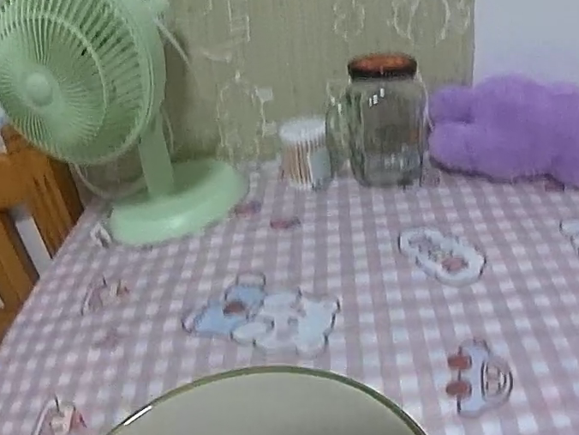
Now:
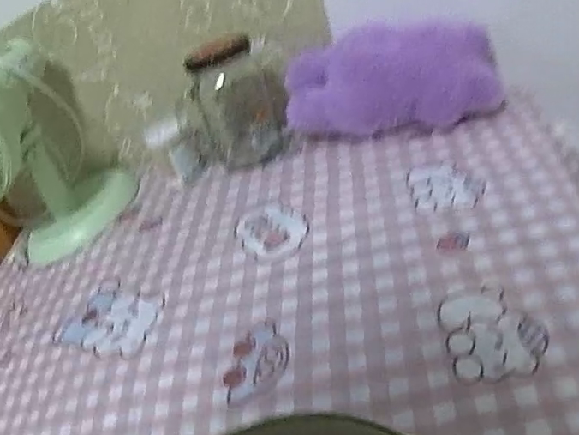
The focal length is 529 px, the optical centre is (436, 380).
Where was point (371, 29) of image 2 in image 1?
[521, 81]
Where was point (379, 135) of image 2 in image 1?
[517, 182]
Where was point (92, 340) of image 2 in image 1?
[248, 333]
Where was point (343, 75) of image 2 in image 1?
[492, 118]
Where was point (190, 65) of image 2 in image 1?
[352, 71]
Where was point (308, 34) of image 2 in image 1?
[450, 70]
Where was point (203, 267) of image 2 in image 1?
[377, 277]
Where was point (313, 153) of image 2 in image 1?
[455, 185]
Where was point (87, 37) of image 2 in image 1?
[222, 12]
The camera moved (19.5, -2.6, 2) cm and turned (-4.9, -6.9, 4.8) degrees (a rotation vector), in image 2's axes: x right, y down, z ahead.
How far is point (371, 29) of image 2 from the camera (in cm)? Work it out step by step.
Same point in image 1: (521, 81)
Lens distortion: too large to triangulate
Depth by eye ≈ 46.3 cm
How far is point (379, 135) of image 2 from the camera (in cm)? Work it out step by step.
Same point in image 1: (517, 182)
Lens distortion: too large to triangulate
Depth by eye ≈ 51.2 cm
